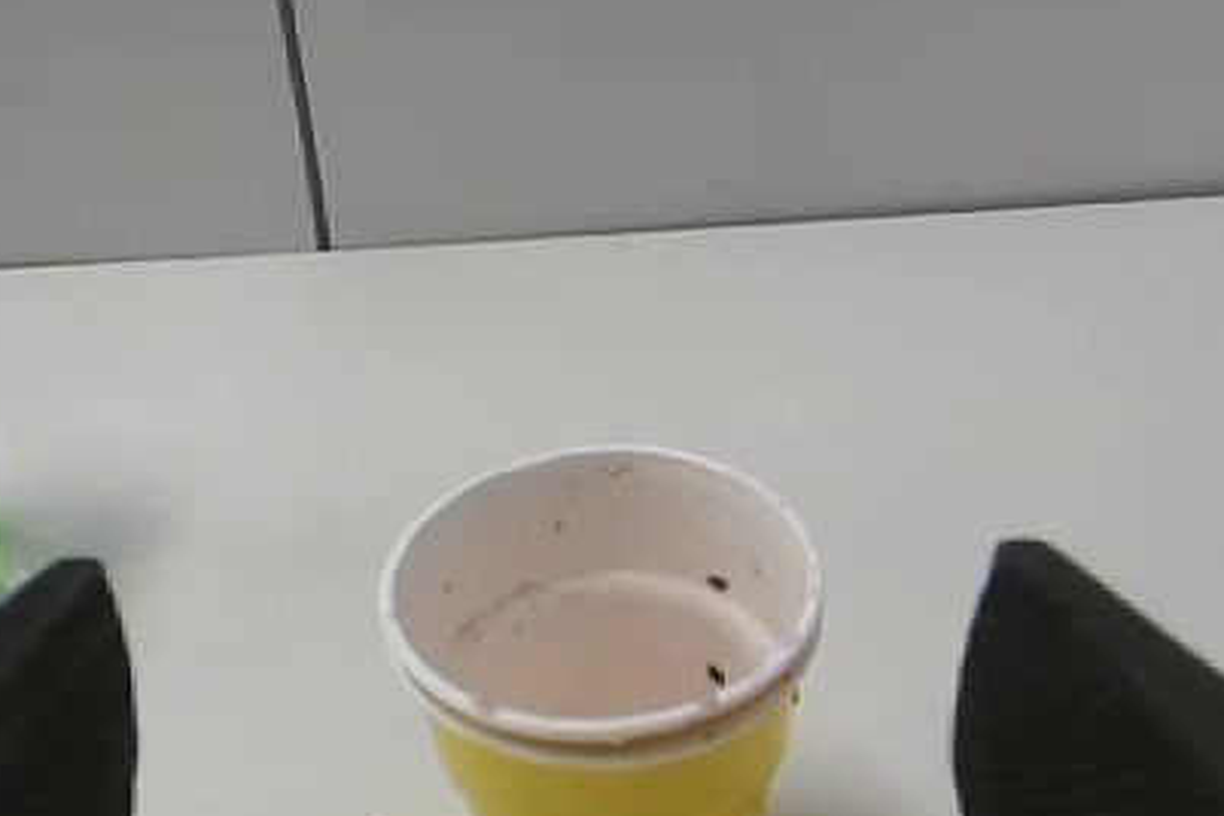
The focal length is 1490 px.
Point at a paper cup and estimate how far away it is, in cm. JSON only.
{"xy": [604, 613], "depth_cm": 28.1}
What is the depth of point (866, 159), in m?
0.507
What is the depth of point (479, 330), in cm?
47.1
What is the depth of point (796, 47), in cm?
48.5
